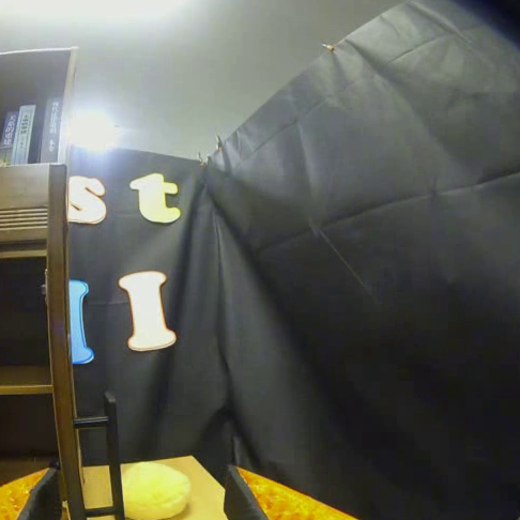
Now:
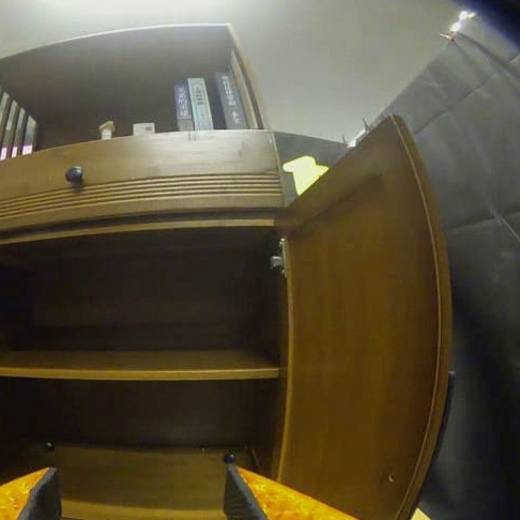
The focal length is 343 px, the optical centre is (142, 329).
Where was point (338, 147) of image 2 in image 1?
[190, 163]
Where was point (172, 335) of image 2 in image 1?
out of view
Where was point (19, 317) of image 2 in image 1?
out of view
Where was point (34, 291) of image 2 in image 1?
out of view
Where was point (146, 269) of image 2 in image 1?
out of view
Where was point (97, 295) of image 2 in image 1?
out of view
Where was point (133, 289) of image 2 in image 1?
out of view
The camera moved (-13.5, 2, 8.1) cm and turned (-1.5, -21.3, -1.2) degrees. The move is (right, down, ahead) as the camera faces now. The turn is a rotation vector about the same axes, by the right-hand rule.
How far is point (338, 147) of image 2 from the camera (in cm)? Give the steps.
Same point in image 1: (190, 163)
Lens distortion: too large to triangulate
Depth by eye ≈ 117.9 cm
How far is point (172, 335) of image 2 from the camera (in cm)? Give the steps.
Same point in image 1: out of view, so can't triangulate
Depth by eye ≈ 80.5 cm
